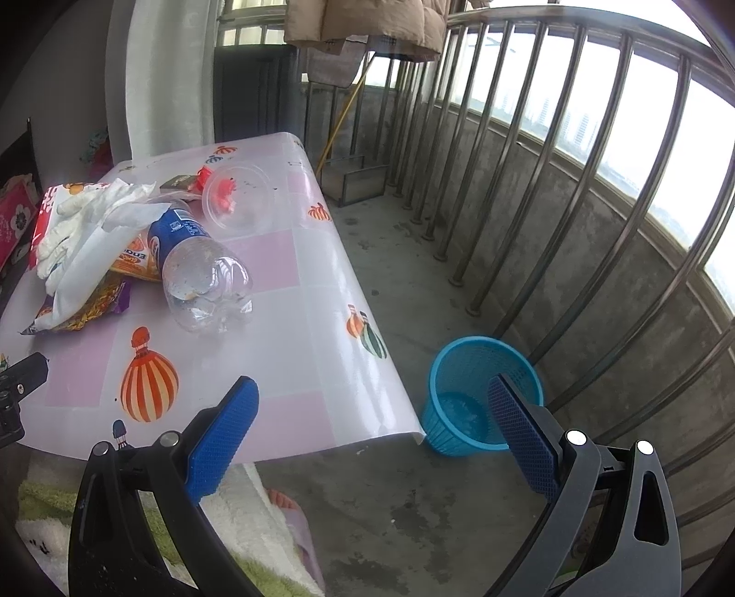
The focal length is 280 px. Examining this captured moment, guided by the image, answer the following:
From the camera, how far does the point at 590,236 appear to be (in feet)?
1.840

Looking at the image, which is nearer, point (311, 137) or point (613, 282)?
point (613, 282)

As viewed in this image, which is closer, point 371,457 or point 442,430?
point 442,430

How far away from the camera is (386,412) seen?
0.180 m

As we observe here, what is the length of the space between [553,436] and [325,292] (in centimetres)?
21.1

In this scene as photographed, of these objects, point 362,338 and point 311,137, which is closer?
point 362,338

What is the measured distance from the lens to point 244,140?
0.583 meters

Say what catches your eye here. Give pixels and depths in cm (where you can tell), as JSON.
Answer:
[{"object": "metal railing", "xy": [583, 187], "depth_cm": 44.6}, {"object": "bottle", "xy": [198, 271], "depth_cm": 15.9}, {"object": "blue mesh bin", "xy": [478, 395]}]

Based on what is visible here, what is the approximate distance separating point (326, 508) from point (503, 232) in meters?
0.954

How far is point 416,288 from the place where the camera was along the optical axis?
0.974 m

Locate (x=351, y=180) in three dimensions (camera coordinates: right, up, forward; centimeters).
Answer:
(-11.7, 57.7, 124.9)

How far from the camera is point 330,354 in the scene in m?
0.201

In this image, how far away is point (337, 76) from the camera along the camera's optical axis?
106.2 cm

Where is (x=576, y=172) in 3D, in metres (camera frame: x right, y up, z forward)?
(0.531, 0.344, 0.549)

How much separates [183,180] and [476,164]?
2.767 ft

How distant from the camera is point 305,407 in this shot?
169mm

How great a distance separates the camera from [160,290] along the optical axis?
0.710 ft

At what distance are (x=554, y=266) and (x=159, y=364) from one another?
34.64 inches
